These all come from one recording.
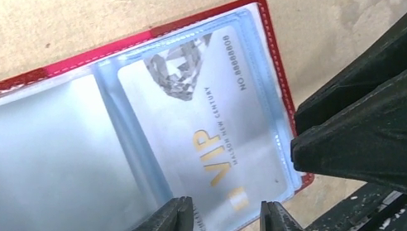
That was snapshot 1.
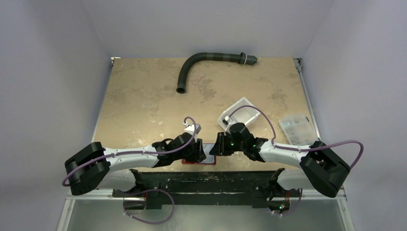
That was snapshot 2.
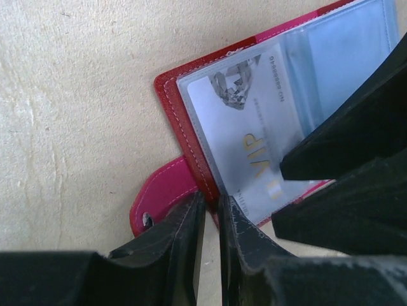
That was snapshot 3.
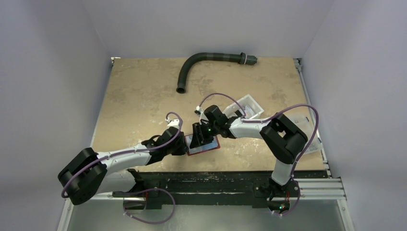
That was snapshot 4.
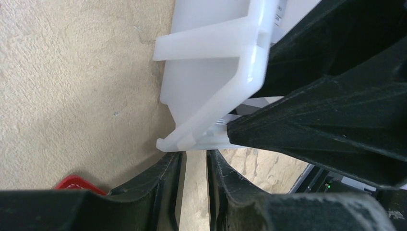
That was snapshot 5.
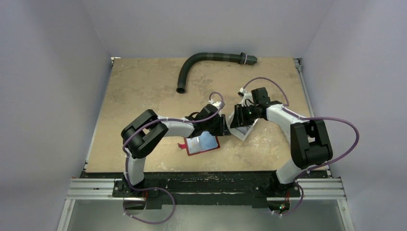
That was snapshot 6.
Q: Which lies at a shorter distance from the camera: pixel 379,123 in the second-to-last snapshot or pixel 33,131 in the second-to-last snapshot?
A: pixel 379,123 in the second-to-last snapshot
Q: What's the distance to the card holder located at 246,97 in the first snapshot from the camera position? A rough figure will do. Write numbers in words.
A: one hundred sixty-five millimetres
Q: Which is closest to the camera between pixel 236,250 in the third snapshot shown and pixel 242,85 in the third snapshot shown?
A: pixel 236,250 in the third snapshot shown
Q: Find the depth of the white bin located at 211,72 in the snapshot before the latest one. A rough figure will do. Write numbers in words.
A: ninety-four millimetres
